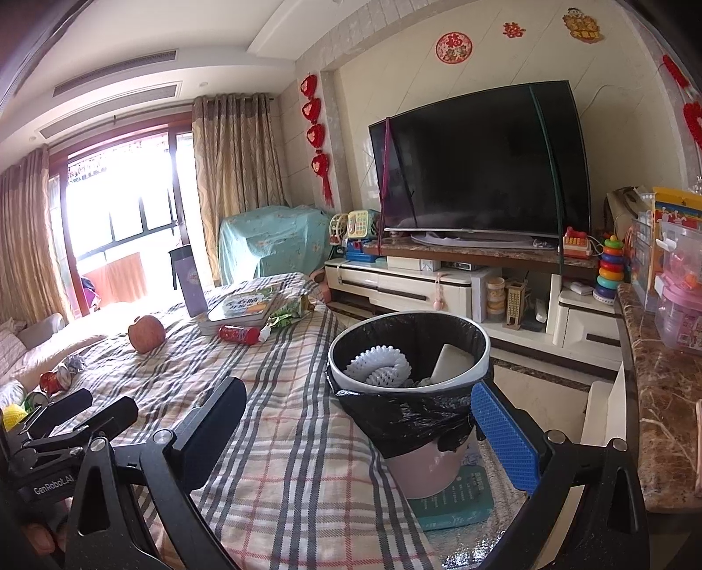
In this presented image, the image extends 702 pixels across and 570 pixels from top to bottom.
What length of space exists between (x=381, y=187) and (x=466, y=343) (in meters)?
1.360

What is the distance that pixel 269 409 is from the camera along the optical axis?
279 millimetres

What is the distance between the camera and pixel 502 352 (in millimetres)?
1068

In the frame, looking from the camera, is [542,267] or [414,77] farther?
[414,77]

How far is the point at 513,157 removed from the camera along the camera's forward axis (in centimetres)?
90.8

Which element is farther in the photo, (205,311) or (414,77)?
(414,77)

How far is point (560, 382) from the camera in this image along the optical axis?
0.794 meters

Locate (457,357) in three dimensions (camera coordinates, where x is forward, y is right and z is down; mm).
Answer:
(341, 136, 76)

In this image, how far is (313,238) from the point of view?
1.977 m

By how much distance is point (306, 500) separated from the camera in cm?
16.6

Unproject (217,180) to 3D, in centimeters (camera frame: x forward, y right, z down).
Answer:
(220.2, -135.5, -117.7)

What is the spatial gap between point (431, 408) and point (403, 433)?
0.120ft

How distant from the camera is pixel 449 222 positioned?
1341mm

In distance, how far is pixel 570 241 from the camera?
30.88 inches

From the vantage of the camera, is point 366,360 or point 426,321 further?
point 426,321

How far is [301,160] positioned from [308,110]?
0.662 metres

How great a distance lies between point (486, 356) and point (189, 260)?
2.334 ft
